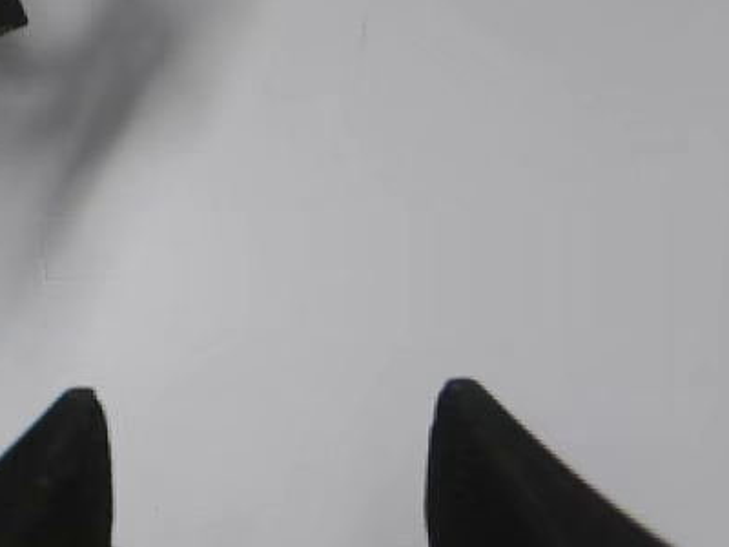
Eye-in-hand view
Operator: Is point x=711, y=33 more distant from the camera than 22 centimeters?
Robot: Yes
Operator: depth check: point x=179, y=487 vs point x=250, y=64, which is farther
Robot: Point x=250, y=64
Operator: What depth would a depth sensor at the camera report for point x=194, y=232? Roughly is fine.
Robot: ~34 centimeters
Operator: Is point x=673, y=44 at a shallower depth than point x=308, y=542?
Robot: No
Operator: Based on this photo, what's the distance between point x=194, y=232 and point x=179, y=487? Roughly is fine.
Robot: ~10 centimeters
Operator: I'd like the distance from the camera to point x=325, y=356. Roughly is fine.
Robot: ~33 centimeters
Operator: How distant is point x=250, y=64 from point x=711, y=33? Roughly is fine.
Robot: ~21 centimeters
Operator: Distance of point x=308, y=542 relative to point x=325, y=356? Roughly is fine.
Robot: ~7 centimeters
